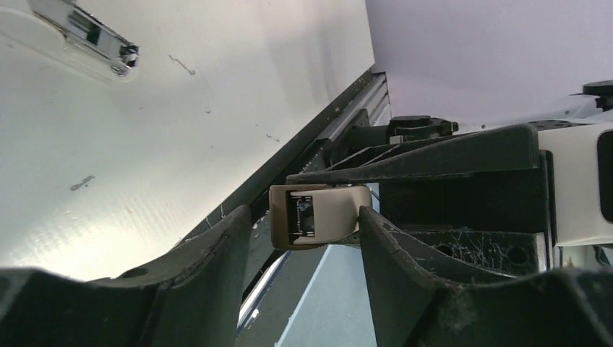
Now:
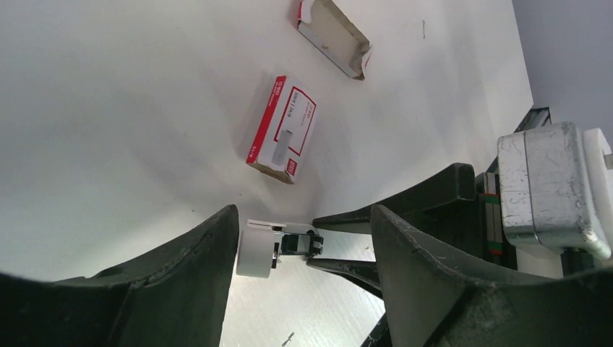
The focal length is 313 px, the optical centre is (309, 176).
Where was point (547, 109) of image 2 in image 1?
[384, 73]
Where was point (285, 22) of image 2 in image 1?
out of view
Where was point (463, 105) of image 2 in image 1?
[315, 23]
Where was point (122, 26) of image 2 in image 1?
out of view
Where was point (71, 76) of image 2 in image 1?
out of view
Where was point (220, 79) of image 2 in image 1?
out of view
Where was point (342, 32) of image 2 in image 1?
out of view
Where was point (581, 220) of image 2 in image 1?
out of view
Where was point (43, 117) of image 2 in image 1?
out of view
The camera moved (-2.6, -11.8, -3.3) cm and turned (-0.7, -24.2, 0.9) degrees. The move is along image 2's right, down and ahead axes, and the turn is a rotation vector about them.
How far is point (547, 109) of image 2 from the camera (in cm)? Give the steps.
Match in image 1: (384, 73)
Lens distortion: small
With the camera's turn undone = (384, 73) rotated by (0.7, 24.2, -0.9) degrees = (549, 42)
Shift in y = 42 − 109 = -67 px
Pixels from centre = 42 − 176 = -134 px
Depth = (focal length × move down − pixels from centre × move ahead) / shift = (313 × (-11.8) − (-134) × (-3.3)) / (-67) = (-3693.4 − 442.2) / (-67) = -4135.6 / (-67) = 61.7 cm
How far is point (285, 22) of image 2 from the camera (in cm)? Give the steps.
Match in image 1: out of view, so can't triangulate
Depth by eye ≈ 23.5 cm
